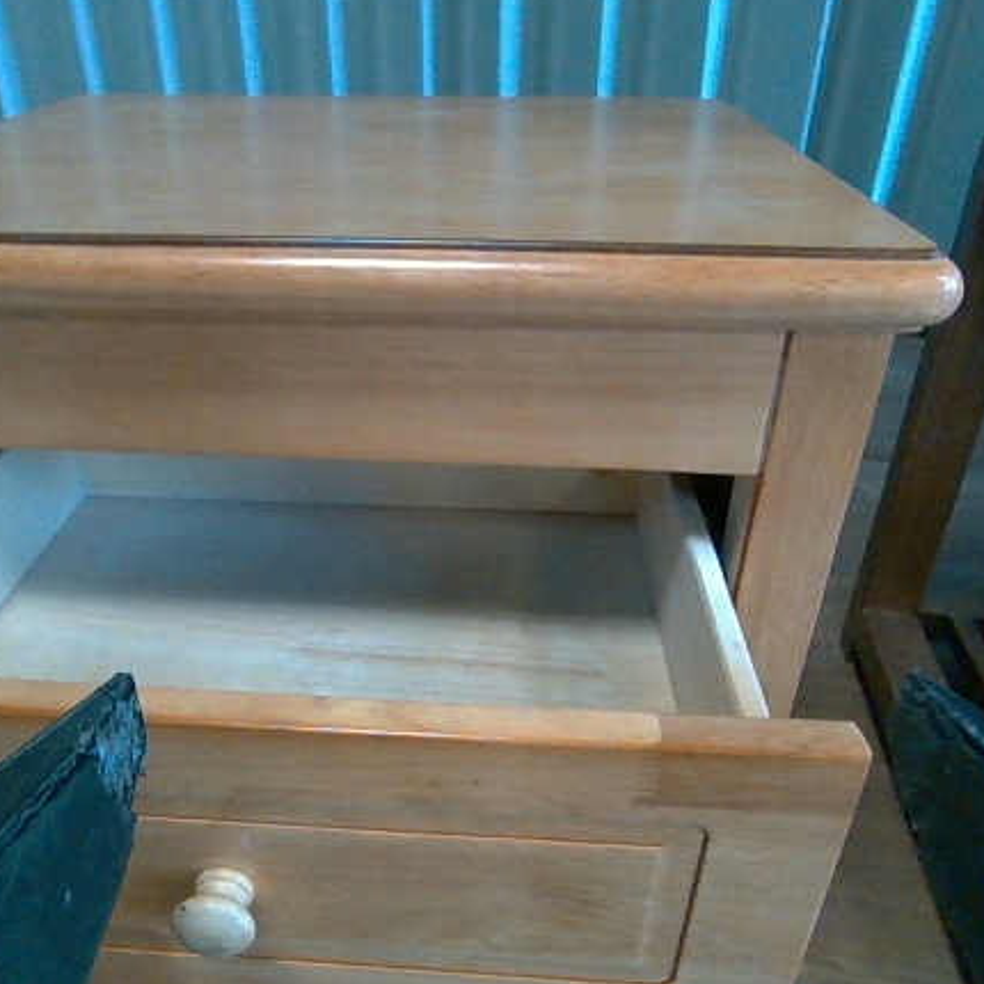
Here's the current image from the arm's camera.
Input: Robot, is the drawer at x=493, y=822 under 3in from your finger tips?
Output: no
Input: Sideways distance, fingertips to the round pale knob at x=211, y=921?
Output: 0.072m to the left
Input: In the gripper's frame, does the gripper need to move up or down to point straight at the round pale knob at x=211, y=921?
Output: down
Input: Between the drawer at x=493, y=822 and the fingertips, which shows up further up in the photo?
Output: the fingertips
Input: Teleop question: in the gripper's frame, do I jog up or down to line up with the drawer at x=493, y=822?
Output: down
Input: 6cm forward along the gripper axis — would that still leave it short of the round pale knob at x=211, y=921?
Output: yes
